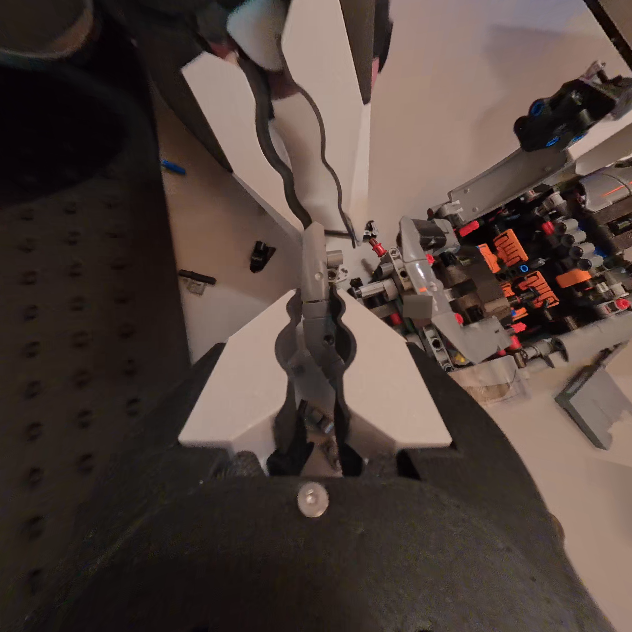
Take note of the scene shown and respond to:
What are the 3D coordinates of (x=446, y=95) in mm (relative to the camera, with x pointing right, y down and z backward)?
(125, -211, -255)

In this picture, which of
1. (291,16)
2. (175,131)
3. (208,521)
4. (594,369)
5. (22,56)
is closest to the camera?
(208,521)

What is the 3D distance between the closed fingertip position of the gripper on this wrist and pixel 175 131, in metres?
0.184

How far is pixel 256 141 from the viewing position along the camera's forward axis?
123 millimetres

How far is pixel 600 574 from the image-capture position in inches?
6.38

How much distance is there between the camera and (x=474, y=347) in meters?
0.127

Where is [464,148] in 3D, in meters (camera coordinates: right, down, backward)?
(0.135, -0.152, -0.241)

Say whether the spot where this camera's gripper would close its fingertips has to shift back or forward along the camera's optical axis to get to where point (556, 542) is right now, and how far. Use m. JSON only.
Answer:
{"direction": "back", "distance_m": 0.105}

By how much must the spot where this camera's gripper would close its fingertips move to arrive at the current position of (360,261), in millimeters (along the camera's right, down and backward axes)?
(34, -26, -49)

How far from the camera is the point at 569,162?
13.4cm

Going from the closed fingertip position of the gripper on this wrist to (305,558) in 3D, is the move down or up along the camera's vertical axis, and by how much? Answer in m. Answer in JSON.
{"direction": "down", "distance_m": 0.054}

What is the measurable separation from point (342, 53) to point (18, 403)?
8.73 inches

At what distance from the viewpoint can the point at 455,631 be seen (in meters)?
0.036

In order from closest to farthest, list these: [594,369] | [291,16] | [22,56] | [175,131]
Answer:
[291,16] < [22,56] < [594,369] < [175,131]

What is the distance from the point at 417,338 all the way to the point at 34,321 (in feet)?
0.706

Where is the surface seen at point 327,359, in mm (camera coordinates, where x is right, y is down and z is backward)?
(6, 23, -141)

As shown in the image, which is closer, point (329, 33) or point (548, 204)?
point (329, 33)

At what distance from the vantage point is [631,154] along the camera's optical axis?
148mm

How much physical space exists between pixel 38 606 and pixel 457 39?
522mm

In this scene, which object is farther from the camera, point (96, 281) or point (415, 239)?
point (96, 281)

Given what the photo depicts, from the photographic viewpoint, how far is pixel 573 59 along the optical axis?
0.948ft

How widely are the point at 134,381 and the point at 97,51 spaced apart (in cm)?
24.8

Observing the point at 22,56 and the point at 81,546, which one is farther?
the point at 22,56

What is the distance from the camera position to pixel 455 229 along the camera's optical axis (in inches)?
6.67

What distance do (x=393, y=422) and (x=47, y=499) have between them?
172mm

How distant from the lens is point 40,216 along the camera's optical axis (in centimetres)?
16.2

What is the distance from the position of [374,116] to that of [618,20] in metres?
0.361
